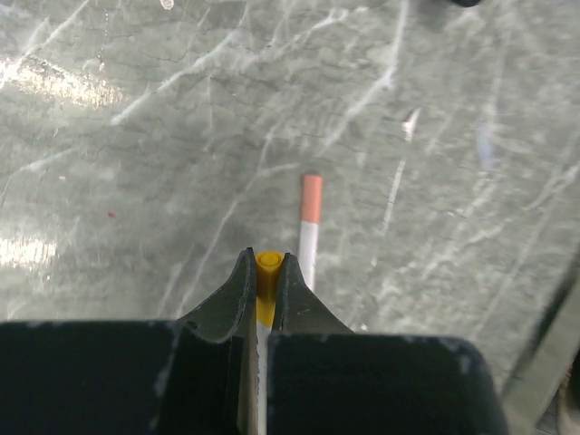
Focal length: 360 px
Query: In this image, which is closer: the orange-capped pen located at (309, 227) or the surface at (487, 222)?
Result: The orange-capped pen located at (309, 227)
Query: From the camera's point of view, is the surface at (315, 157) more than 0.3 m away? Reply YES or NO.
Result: NO
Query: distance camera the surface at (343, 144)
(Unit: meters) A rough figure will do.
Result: 0.24 m
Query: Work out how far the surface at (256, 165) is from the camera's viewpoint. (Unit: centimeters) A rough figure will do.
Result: 22 cm
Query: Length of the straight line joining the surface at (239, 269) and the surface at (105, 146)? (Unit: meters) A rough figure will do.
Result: 0.11 m
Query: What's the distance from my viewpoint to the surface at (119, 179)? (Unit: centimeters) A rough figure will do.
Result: 19 cm
